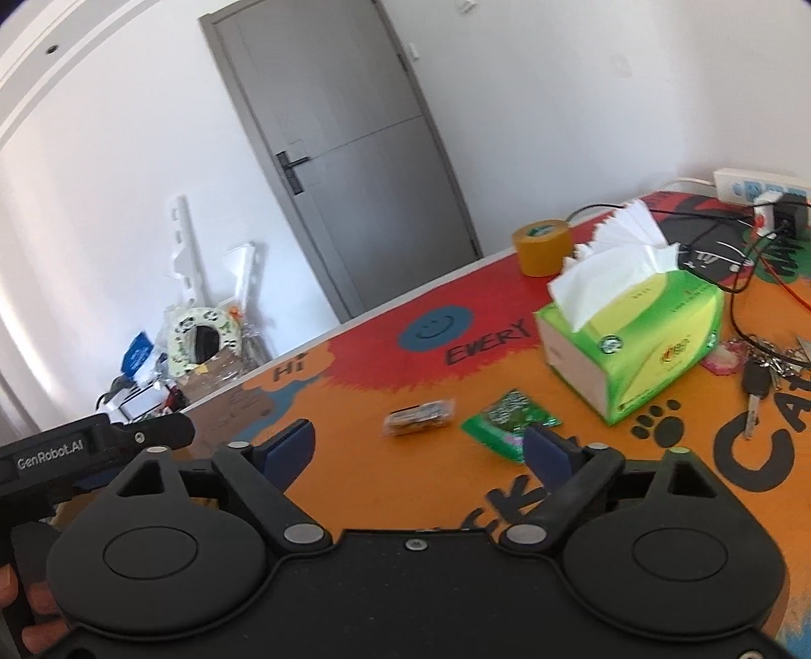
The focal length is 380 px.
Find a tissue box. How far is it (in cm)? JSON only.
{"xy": [639, 345], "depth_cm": 21.5}
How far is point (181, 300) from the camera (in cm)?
172.7
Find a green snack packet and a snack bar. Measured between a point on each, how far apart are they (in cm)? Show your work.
Green snack packet: pixel (510, 418), depth ~ 25.0 cm
Snack bar: pixel (418, 417), depth ~ 31.0 cm
Gap in the image plane ~ 6.3 cm
Depth gap = 31.0 - 25.0 = 6.0 cm
Straight-line distance = sqrt(gap in the image plane**2 + depth gap**2) = sqrt(6.3**2 + 6.0**2) = 8.7 cm
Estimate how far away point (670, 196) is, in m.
0.53
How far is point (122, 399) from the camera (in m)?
1.69
